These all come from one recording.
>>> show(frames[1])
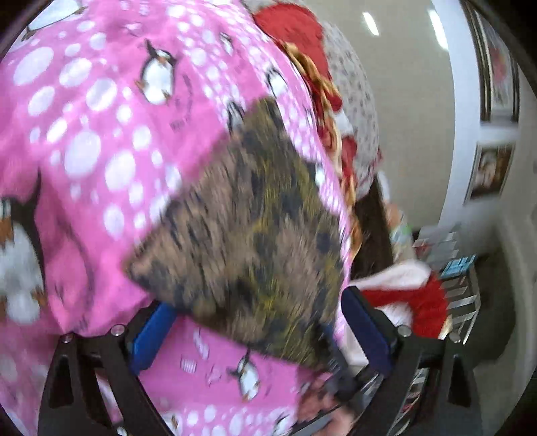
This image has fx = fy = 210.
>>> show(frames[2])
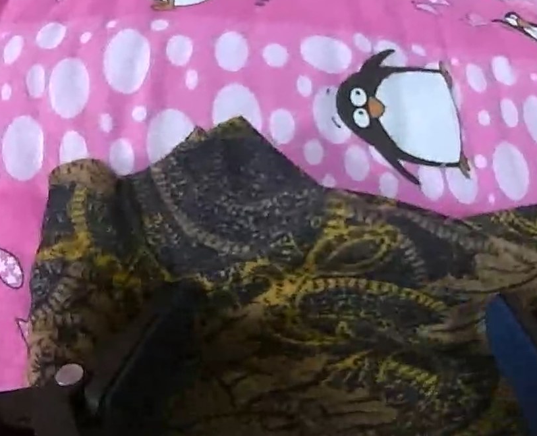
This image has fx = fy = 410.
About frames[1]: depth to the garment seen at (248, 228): 16.7cm.
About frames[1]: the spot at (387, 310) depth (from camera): 70.3cm.
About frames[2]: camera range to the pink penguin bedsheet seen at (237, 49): 13.3cm.
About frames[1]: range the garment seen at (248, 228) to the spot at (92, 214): 11.7cm.
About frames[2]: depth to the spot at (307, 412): 9.4cm.
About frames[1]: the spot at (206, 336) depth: 12.7cm.
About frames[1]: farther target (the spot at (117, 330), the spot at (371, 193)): The spot at (371, 193).
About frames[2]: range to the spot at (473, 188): 13.6cm.
